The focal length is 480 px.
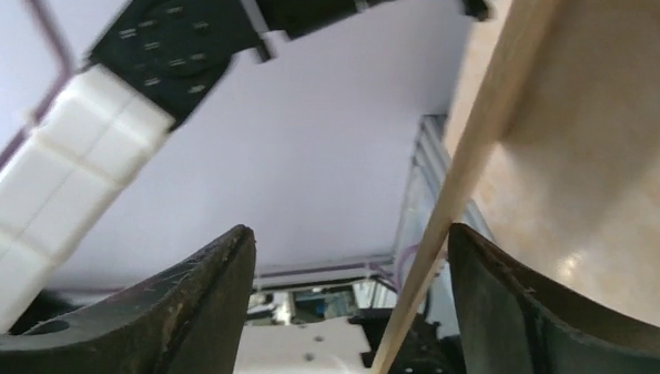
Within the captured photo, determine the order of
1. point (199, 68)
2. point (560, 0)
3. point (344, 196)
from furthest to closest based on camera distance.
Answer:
point (344, 196)
point (560, 0)
point (199, 68)

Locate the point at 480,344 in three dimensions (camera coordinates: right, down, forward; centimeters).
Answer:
(3.5, 3.7, 11.1)

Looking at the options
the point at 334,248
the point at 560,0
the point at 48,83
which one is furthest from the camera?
the point at 334,248

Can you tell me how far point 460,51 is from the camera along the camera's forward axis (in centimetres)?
55.1

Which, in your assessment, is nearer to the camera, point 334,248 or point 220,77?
point 220,77

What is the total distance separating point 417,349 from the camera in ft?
1.208

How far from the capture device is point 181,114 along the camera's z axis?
0.260 metres

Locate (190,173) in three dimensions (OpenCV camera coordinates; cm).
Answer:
(-17.1, -1.7, 60.4)

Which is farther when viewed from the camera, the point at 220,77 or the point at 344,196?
the point at 344,196

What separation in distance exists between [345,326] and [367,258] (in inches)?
15.66

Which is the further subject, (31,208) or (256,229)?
(256,229)

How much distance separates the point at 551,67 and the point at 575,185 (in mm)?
89

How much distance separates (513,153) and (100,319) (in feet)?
1.233

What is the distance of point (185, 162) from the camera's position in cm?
59.2

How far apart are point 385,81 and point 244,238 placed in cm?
45.8

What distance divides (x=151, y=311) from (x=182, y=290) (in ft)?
0.037

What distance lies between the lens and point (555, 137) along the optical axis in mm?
339

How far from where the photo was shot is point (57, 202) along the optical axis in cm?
26.8

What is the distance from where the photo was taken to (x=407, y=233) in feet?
2.276

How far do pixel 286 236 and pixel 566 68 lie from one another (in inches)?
18.92

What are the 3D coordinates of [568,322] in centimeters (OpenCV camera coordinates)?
(3.8, 2.1, 7.4)

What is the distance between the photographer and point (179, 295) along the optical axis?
9.1 centimetres

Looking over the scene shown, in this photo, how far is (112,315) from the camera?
0.081 m
